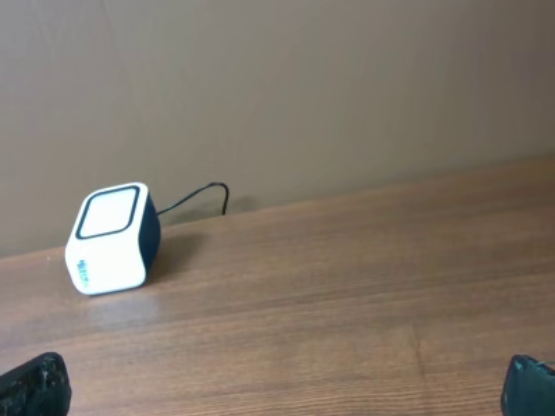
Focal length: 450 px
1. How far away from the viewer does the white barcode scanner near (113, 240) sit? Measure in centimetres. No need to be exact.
~51 centimeters
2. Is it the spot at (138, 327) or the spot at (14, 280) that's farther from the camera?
the spot at (14, 280)
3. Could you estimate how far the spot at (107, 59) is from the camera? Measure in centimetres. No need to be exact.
~59 centimeters
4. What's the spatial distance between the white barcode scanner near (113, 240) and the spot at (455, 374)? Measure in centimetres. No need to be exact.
~37 centimeters
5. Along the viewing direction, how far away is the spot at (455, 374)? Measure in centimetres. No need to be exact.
~31 centimeters
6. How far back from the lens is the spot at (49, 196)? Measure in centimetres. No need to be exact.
~68 centimeters
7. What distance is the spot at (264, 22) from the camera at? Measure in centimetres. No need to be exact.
~56 centimeters
